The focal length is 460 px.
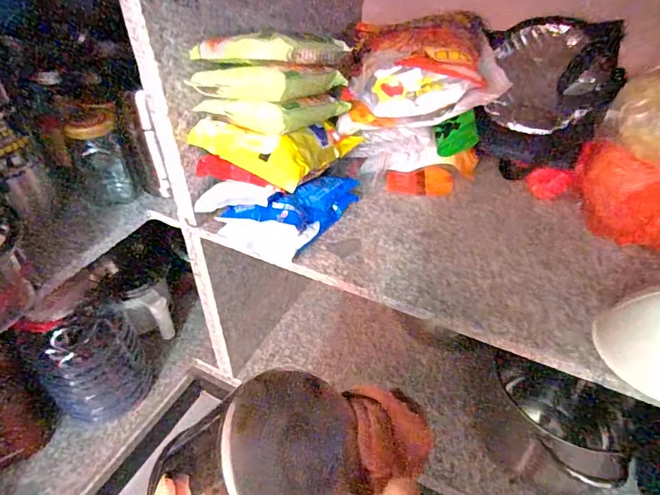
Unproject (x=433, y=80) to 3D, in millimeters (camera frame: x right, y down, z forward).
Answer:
(130, -210, 602)

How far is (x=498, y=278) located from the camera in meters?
0.544

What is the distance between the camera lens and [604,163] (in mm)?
594

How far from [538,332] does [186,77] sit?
47.8 centimetres

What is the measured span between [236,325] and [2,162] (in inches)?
16.56

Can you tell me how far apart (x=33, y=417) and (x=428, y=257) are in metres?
0.689

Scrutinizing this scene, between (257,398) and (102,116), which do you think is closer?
(257,398)

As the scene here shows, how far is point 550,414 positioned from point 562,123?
468 mm

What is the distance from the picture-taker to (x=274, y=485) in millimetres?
250

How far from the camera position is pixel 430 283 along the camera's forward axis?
21.14 inches

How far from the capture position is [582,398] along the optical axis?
0.737m

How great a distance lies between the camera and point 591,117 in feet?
2.190

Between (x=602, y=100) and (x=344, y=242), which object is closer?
(x=344, y=242)

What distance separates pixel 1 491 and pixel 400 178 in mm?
790

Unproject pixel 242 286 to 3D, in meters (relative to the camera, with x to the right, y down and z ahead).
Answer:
(-0.150, 0.067, 0.769)

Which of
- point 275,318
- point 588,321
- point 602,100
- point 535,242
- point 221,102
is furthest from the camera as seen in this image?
point 275,318

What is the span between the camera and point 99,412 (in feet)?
2.566

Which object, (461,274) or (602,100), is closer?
(461,274)

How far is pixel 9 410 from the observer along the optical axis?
699mm

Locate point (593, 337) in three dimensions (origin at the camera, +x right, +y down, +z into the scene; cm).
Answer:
(26.5, 9.2, 47.5)

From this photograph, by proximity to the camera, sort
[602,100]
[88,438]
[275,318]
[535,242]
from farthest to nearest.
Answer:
[275,318] → [88,438] → [602,100] → [535,242]

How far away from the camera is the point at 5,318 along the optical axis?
1.574ft

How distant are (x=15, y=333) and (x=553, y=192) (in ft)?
2.739
